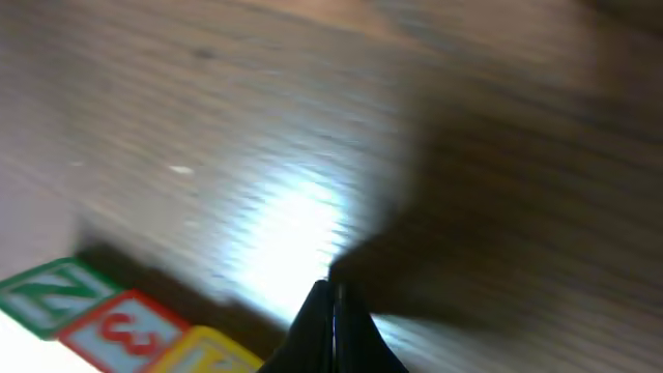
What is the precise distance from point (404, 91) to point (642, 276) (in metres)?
0.069

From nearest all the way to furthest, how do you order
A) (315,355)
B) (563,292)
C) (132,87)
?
(315,355), (563,292), (132,87)

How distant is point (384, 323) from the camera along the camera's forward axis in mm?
96

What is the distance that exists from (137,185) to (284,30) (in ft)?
0.229

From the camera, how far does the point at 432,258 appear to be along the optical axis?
88mm

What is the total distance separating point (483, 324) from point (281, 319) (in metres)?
0.058

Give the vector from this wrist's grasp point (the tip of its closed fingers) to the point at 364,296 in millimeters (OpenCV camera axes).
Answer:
(10, -3, 1)

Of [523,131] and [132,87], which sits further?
[132,87]

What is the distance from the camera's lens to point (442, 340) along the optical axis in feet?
0.302

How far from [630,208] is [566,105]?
2.7cm

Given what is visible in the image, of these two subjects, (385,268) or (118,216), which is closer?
(385,268)

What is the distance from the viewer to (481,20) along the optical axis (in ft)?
0.246

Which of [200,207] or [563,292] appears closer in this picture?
[563,292]

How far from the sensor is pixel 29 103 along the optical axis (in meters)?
0.117

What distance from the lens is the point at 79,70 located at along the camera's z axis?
109 millimetres

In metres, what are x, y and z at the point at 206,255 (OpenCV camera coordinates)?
(-0.039, 0.023, 0.108)

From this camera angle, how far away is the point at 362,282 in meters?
0.095

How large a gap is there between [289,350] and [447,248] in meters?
0.047

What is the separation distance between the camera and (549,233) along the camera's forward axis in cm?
8.0

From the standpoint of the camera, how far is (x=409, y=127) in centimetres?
8.4

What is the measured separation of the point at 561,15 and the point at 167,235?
0.123 meters

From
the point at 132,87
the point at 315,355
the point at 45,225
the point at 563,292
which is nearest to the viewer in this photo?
the point at 315,355

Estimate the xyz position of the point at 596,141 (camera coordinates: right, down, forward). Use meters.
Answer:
(0.059, -0.010, 0.073)

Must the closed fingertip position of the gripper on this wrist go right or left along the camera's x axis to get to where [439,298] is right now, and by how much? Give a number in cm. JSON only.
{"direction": "right", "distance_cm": 3.0}

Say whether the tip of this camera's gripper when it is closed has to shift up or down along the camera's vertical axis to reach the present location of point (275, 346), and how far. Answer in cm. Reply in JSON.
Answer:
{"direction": "down", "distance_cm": 1.7}

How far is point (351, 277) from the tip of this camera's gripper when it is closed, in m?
0.011

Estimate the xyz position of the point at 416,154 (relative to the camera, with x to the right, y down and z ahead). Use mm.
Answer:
(22, -8, 84)
